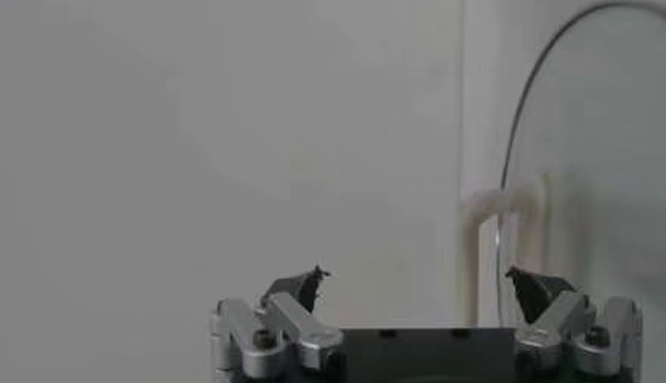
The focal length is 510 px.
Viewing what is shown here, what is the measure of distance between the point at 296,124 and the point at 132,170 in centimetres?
18.2

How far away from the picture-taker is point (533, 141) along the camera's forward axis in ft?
1.13

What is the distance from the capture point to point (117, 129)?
0.57 meters

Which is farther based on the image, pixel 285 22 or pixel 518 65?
pixel 285 22

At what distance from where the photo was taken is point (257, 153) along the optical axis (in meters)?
0.57

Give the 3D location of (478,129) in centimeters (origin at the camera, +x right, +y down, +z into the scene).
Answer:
(14.7, -6.2, 49.2)

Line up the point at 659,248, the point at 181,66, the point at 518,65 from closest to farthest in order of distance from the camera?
the point at 659,248 → the point at 518,65 → the point at 181,66

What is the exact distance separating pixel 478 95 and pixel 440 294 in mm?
236

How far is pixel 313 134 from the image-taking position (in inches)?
22.61

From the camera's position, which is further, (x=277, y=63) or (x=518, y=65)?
(x=277, y=63)

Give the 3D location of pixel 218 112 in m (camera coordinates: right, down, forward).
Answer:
(-0.125, -0.088, 0.570)

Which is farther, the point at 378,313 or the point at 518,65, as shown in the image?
the point at 378,313

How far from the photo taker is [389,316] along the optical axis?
1.914 feet

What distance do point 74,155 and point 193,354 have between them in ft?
0.82

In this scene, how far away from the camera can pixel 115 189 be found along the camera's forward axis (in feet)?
1.87

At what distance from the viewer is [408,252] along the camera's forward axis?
58.3cm

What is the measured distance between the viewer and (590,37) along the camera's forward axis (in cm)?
26.3

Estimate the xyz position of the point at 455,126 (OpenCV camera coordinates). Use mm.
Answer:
(141, -74, 563)

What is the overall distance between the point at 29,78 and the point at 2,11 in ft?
0.25

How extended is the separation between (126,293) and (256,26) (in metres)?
0.32

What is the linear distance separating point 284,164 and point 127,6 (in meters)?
0.24

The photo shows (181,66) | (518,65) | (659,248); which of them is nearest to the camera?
(659,248)

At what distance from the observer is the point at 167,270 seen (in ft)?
1.88
